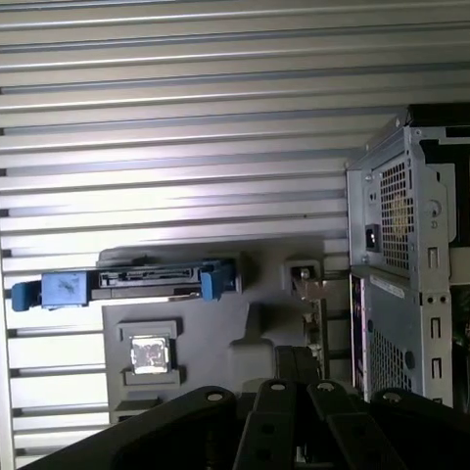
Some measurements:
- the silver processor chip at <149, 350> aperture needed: 3.6 cm
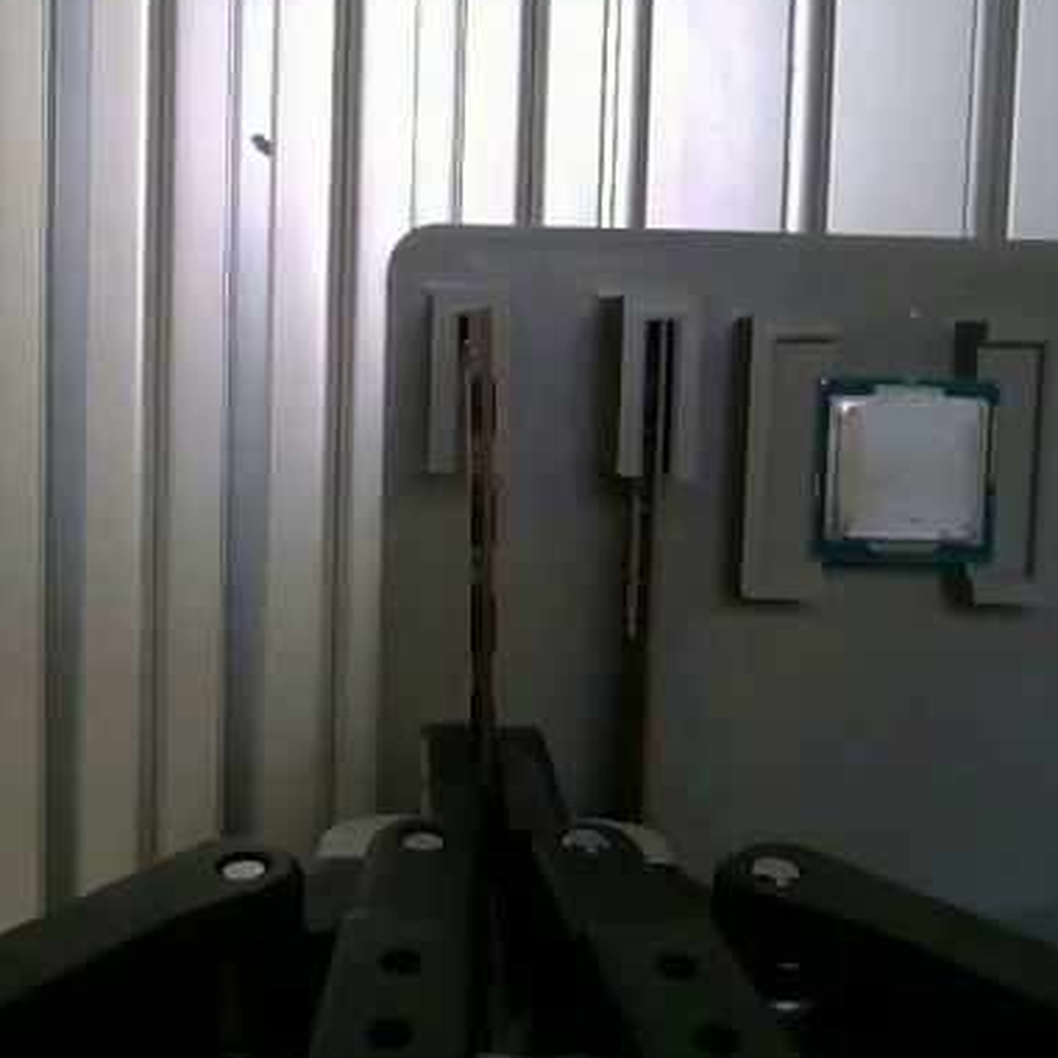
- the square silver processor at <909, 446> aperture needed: 3.2 cm
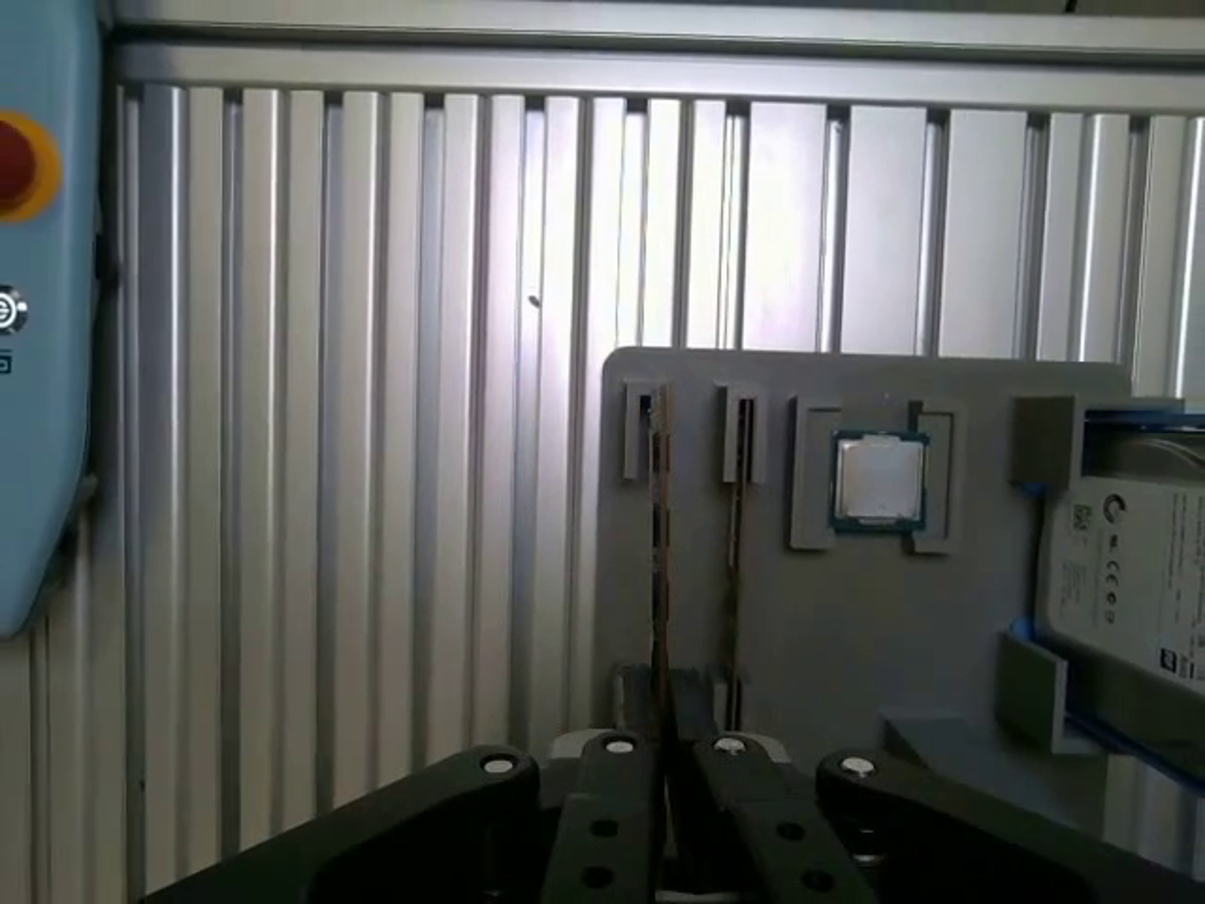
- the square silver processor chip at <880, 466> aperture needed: 3.4 cm
